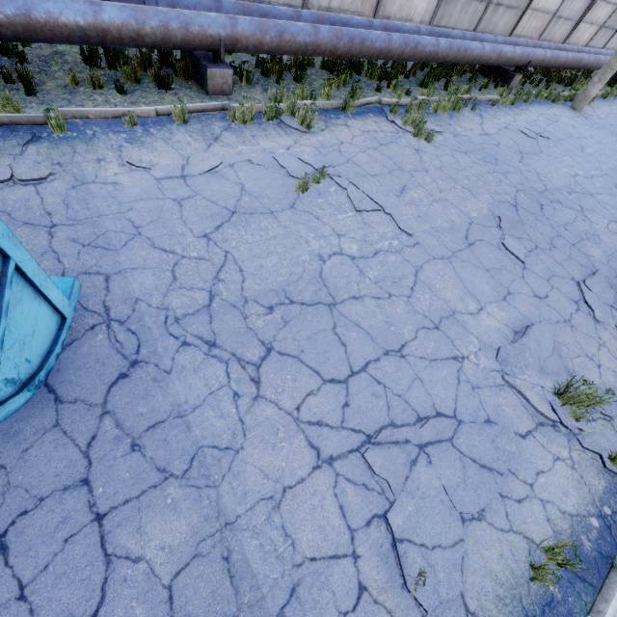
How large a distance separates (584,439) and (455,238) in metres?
3.58

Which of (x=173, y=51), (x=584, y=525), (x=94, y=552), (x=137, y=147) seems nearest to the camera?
(x=94, y=552)

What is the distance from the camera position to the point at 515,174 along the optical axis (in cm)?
804

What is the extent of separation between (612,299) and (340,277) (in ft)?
17.8

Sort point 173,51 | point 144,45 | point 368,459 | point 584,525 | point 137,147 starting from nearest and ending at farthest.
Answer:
1. point 368,459
2. point 584,525
3. point 137,147
4. point 144,45
5. point 173,51

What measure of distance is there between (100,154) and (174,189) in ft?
4.40

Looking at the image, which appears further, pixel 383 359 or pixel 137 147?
pixel 137 147

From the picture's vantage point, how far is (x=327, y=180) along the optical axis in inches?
233

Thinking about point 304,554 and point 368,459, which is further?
point 368,459

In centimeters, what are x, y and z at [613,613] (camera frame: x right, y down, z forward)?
(275, 275, 278)

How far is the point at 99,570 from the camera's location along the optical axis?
2309mm

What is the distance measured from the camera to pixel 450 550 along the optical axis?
2.84 m

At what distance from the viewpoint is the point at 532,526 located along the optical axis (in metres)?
3.18

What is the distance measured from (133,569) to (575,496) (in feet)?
14.7

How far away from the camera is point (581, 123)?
12.2 meters

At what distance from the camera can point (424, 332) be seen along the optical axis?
14.2 ft

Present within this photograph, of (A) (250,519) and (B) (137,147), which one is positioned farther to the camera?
(B) (137,147)

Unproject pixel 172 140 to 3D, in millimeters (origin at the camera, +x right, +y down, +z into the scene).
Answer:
(-2444, -3014, 5527)

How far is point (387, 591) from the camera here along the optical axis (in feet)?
8.59

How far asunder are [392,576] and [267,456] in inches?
58.2

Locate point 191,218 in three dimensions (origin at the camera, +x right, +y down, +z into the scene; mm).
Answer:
(-1728, -1330, 4551)

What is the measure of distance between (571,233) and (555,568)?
22.0 feet

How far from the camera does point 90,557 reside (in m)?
2.33
